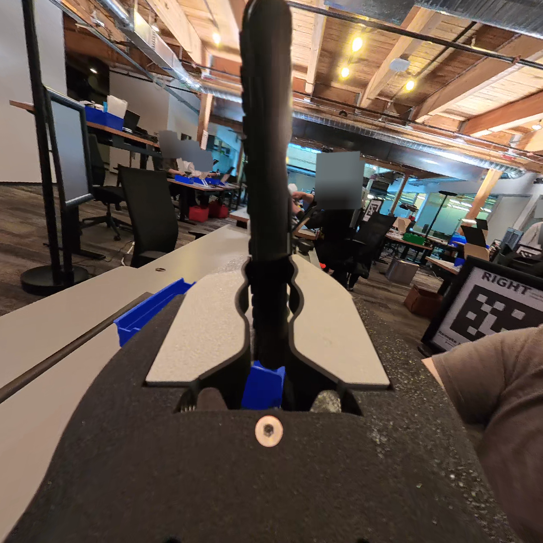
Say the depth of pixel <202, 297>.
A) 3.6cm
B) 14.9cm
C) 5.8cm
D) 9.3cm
D) 9.3cm
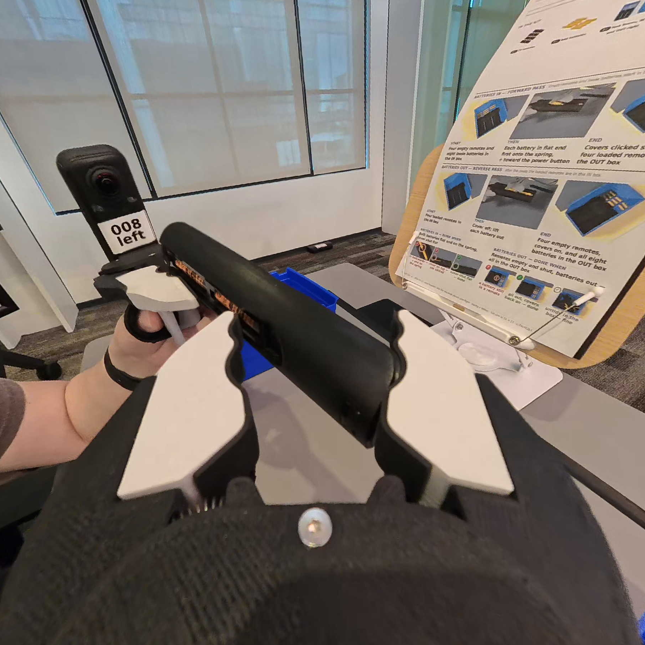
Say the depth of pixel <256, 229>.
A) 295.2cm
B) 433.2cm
A) 295.2cm
